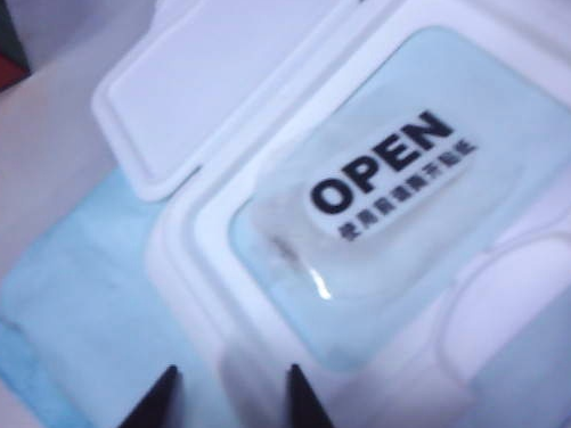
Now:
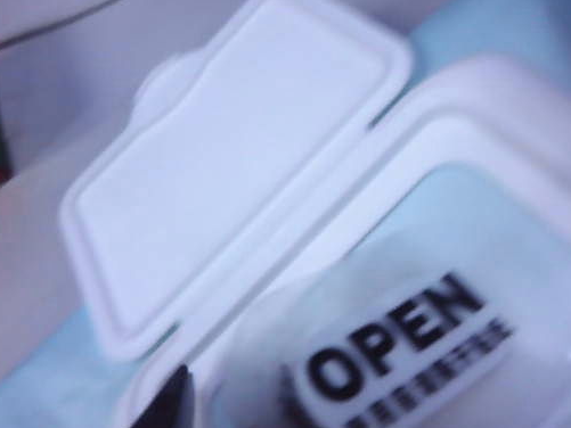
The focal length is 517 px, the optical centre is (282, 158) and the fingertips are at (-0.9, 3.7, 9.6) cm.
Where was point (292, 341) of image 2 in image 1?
[297, 177]
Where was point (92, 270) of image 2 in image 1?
[124, 138]
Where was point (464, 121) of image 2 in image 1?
out of view
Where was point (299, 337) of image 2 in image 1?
[303, 174]
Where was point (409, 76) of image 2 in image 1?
out of view
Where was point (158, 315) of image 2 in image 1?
[183, 163]
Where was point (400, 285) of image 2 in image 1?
[385, 125]
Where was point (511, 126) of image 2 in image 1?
out of view
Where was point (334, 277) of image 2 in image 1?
[331, 122]
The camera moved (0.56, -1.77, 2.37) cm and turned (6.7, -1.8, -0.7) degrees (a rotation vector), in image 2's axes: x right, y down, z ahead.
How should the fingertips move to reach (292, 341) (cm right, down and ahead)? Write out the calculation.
Same point in image 1: (297, 177)
Lens distortion: small
Without the rotation = (297, 177) rotated by (-6.7, 1.8, 0.7) degrees = (313, 238)
Parallax in y = 238 - 341 = -103 px
Pixels from centre = 238 - 158 = 80 px
Depth = (focal length · move down - pixels from centre · move ahead) / parallax = (517 · (-1.77) - 80 · 2.37) / (-103) = (-915.09 - 189.6) / (-103) = -1104.69 / (-103) = 10.7 cm
Right of the camera = (x - centre x) · depth / focal length = (292 - 282) · 10.7 / 517 = 0.2 cm
Down from the camera = (y - centre y) · depth / focal length = (341 - 158) · 10.7 / 517 = 3.8 cm
Offset = (right, down, depth) - fingertips = (0.2, 3.8, 10.7) - (-0.9, 3.7, 9.6) = (1.1, 0.1, 1.1) cm
If I closed now, would that point be between the fingertips? maybe
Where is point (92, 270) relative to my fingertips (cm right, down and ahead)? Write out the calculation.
Same point in image 1: (124, 138)
Lens distortion: small
Without the rotation = (124, 138) rotated by (-6.7, 1.8, 0.7) degrees = (141, 197)
Parallax in y = 197 - 270 = -73 px
Pixels from centre = 197 - 158 = 39 px
Depth = (focal length · move down - pixels from centre · move ahead) / parallax = (517 · (-1.77) - 39 · 2.37) / (-73) = (-915.09 - 92.43) / (-73) = -1007.52 / (-73) = 13.8 cm
Right of the camera = (x - centre x) · depth / focal length = (92 - 282) · 13.8 / 517 = -5.1 cm
Down from the camera = (y - centre y) · depth / focal length = (270 - 158) · 13.8 / 517 = 3.0 cm
Offset = (right, down, depth) - fingertips = (-5.1, 3.0, 13.8) - (-0.9, 3.7, 9.6) = (-4.2, -0.7, 4.2) cm
If I closed now, would that point be between the fingertips? no
